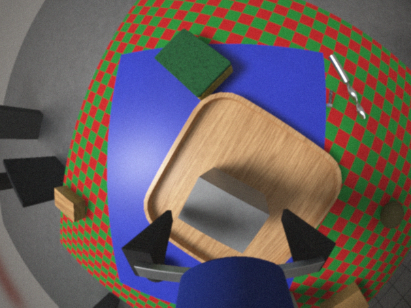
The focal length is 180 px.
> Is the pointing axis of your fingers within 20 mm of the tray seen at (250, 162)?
nope
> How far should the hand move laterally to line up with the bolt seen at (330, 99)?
right: 139 mm
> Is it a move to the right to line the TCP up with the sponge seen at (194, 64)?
nope
